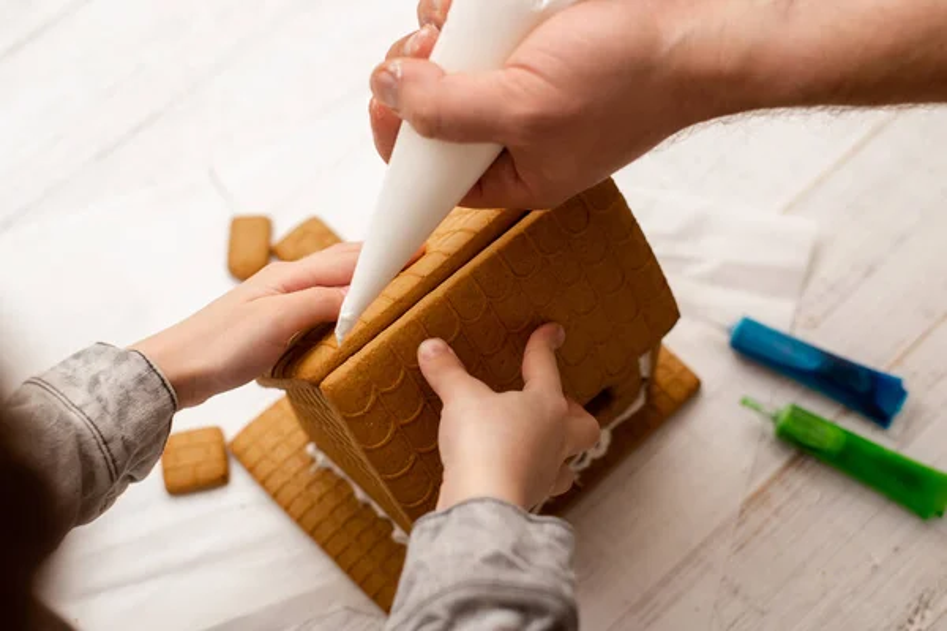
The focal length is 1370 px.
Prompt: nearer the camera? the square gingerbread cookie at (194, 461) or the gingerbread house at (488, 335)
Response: The gingerbread house.

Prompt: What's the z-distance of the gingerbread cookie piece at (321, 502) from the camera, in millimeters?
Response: 762 mm.

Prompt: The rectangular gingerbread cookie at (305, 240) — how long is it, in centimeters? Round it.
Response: 4 cm.

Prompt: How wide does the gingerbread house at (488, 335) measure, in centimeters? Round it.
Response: 13 cm.

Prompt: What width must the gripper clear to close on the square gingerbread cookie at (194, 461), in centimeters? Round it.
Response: 4 cm.

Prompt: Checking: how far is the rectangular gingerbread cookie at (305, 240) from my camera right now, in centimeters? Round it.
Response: 81 cm.

